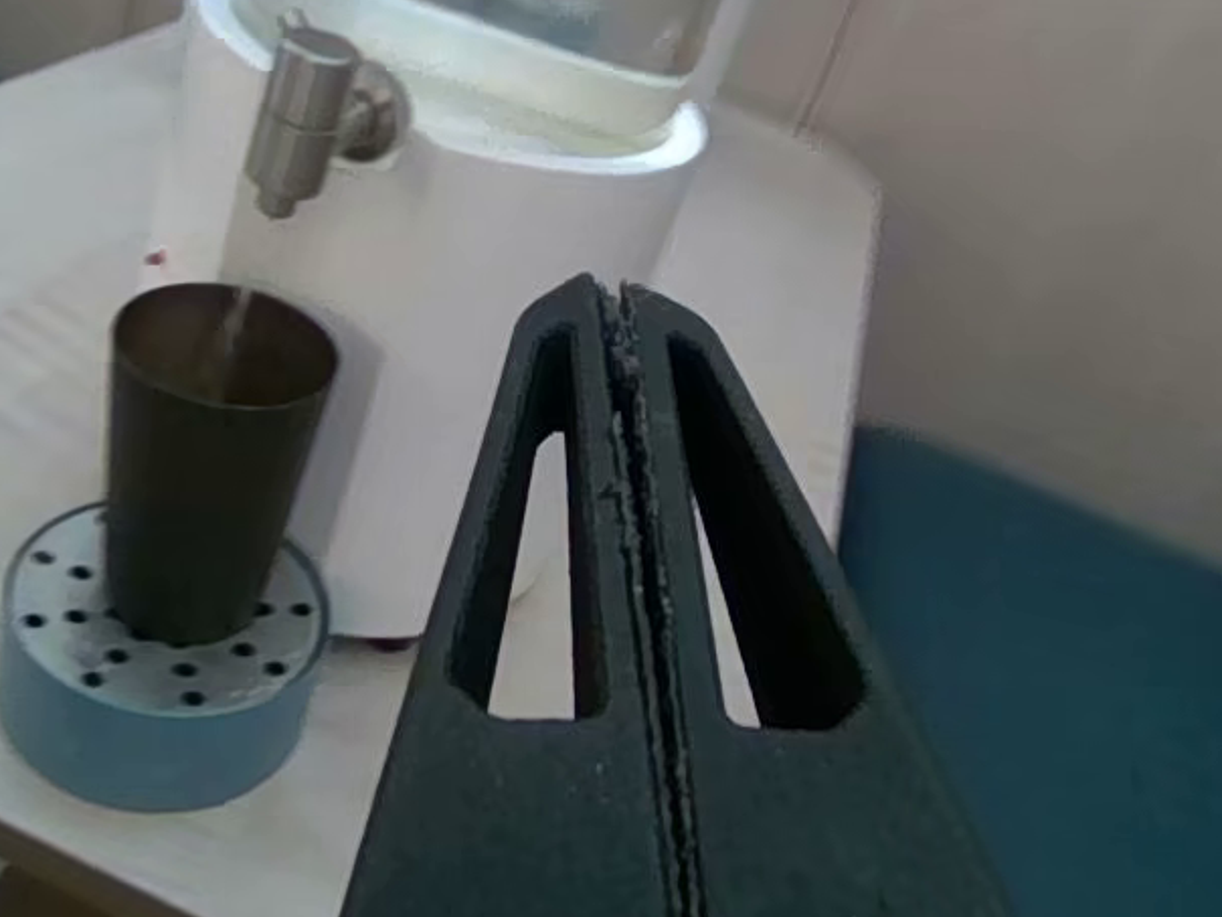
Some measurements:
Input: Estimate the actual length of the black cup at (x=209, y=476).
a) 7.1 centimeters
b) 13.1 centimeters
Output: b
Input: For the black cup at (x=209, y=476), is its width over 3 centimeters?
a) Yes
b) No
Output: a
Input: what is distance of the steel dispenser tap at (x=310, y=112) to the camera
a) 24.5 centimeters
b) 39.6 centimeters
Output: b
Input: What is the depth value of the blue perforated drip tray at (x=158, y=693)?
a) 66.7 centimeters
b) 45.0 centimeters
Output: b
